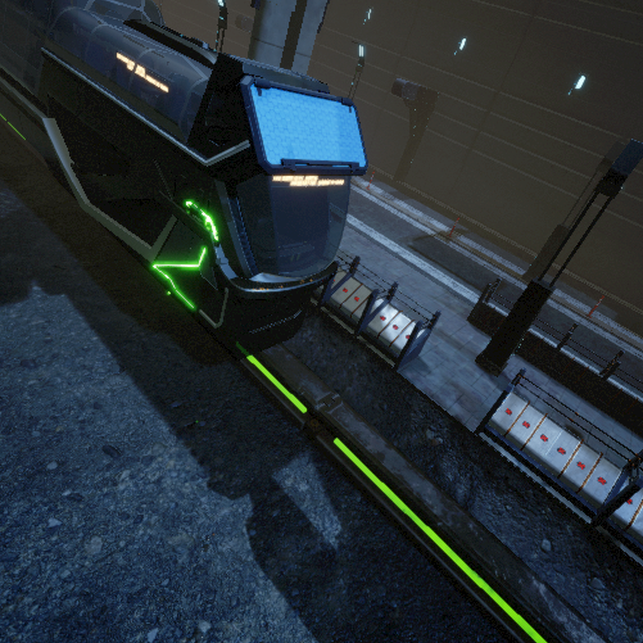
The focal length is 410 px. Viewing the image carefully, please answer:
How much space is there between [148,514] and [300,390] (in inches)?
124

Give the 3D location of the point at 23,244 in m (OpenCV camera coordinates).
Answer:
(-7.32, -1.94, 10.44)

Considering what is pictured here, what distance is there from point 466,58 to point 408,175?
20.9ft

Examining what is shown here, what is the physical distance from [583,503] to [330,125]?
7.87 metres

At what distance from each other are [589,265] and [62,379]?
20.5 m

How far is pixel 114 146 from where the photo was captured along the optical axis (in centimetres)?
798

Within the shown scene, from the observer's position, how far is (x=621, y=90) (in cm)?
1574

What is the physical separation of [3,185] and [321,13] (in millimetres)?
10630

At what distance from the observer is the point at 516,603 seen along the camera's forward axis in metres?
6.12

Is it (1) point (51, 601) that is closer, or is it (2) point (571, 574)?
(1) point (51, 601)

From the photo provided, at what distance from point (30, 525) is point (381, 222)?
13960 millimetres

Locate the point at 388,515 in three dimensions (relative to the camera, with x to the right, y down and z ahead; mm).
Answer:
(1179, 3331, 7327)

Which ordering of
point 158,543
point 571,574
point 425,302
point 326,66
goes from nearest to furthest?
point 158,543 < point 571,574 < point 425,302 < point 326,66

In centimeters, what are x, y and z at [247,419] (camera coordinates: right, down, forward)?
(-142, 186, 820)

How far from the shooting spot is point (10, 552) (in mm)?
5584

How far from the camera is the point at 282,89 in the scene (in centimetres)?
591

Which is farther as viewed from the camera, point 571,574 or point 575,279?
point 575,279

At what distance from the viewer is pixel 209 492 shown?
271 inches

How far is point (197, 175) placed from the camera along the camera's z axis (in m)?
6.56

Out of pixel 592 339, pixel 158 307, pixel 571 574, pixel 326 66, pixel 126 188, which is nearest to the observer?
pixel 571 574

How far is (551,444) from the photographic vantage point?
767 cm

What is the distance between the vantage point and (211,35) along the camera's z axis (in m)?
30.2

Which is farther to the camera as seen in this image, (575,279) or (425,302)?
(575,279)
